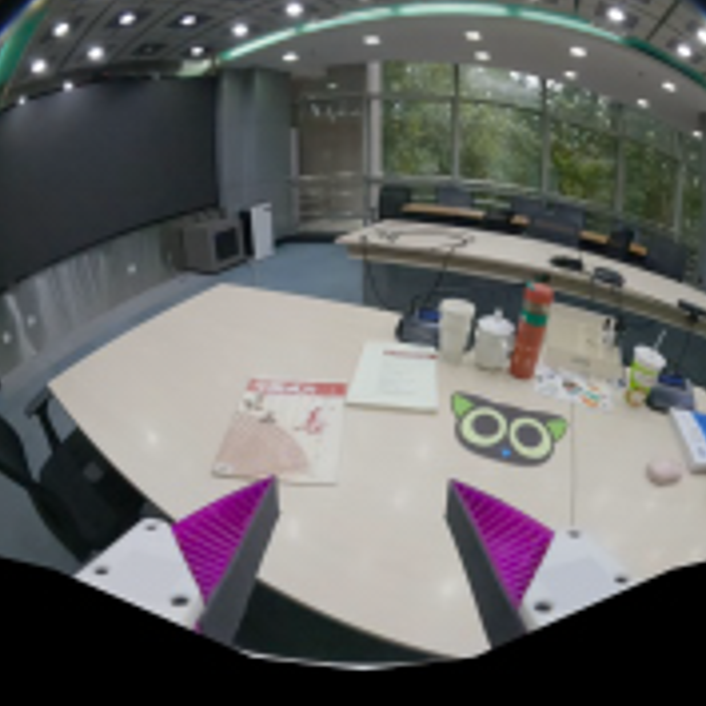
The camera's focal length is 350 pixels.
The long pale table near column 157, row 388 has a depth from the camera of 0.74 metres.
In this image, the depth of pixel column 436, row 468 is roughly 0.54 metres.
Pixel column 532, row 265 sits 1.64 metres from the camera.
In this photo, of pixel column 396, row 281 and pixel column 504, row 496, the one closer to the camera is pixel column 504, row 496.
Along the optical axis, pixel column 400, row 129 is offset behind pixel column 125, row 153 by 1.71 metres.
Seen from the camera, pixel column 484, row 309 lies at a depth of 2.14 metres.
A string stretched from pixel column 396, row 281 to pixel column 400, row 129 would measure 3.58 metres.
